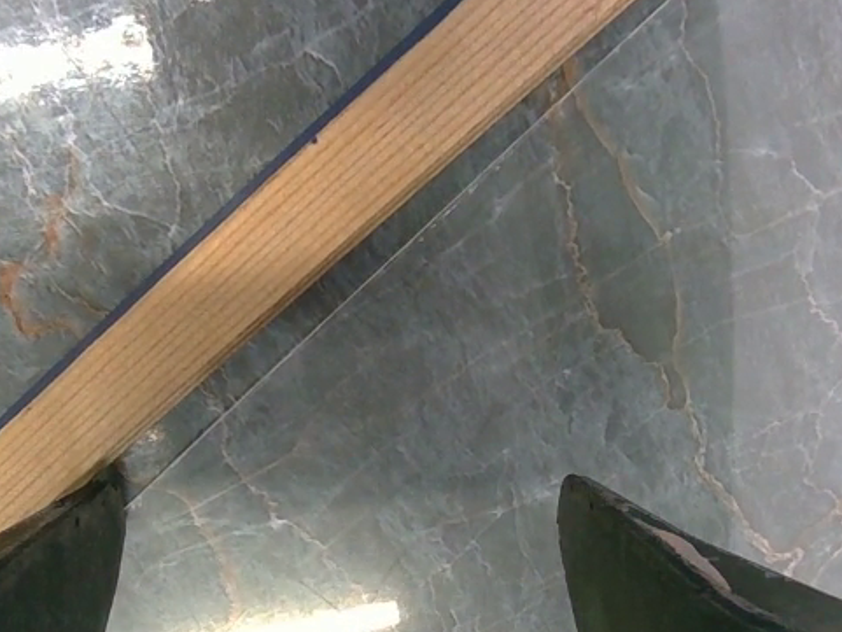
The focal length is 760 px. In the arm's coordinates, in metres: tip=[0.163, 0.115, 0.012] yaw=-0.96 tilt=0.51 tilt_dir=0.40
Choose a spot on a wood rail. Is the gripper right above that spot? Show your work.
Wood rail: at (293, 242)
Where the gripper would land: (333, 483)
Offset right in the image ≈ -0.008 m
Offset up in the image ≈ 0.053 m
Image right, in the arm's axes = (cos(yaw), sin(yaw)) = (cos(-0.96), sin(-0.96)) = (0.574, -0.819)
Image up, in the arm's axes = (-sin(yaw), cos(yaw)) = (0.819, 0.574)
Move = offset right × image right + offset up × image up = -0.008 × (0.574, -0.819) + 0.053 × (0.819, 0.574) = (0.039, 0.037) m
New position = tip + move = (0.163, 0.115) + (0.039, 0.037) = (0.202, 0.152) m
Length of the move = √(0.039² + 0.037²) = 0.054 m
Lined up (within 0.02 m)? 0.054 ≥ 0.02, so no
